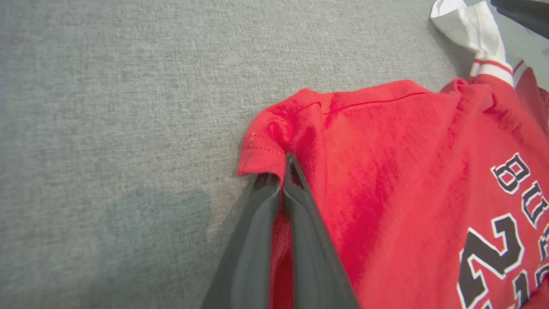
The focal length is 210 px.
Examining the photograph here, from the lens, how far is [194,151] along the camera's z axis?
9.2cm

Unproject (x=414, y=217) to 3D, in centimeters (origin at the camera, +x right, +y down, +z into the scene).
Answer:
(8.2, 4.1, 11.9)

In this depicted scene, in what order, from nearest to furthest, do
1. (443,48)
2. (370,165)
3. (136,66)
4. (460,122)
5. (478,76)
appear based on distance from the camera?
(136,66)
(370,165)
(460,122)
(478,76)
(443,48)

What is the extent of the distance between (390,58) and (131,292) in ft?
0.687

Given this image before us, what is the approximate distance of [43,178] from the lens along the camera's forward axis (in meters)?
0.072

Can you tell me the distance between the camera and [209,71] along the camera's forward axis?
0.347ft

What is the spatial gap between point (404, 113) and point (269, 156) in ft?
0.319

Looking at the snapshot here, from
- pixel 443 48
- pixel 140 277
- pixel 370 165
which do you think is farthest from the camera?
pixel 443 48

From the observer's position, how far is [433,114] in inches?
5.31

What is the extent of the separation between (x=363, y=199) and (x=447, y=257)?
65mm

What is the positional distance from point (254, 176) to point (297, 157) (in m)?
0.023

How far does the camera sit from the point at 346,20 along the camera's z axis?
0.160m

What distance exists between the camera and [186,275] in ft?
0.259

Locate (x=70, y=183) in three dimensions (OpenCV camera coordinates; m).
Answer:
(-0.074, 0.013, 0.074)

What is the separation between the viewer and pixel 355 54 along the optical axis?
0.488 ft

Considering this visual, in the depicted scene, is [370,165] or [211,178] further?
[370,165]

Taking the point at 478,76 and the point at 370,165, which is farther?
the point at 478,76

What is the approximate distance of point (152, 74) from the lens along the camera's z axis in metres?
0.096

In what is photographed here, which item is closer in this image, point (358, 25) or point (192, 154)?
point (192, 154)

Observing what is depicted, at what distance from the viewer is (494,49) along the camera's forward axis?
17.0cm

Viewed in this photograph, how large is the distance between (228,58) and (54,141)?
83 mm

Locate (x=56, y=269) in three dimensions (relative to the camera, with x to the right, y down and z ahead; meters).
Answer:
(-0.074, 0.042, 0.067)

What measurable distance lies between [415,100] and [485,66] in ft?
0.327
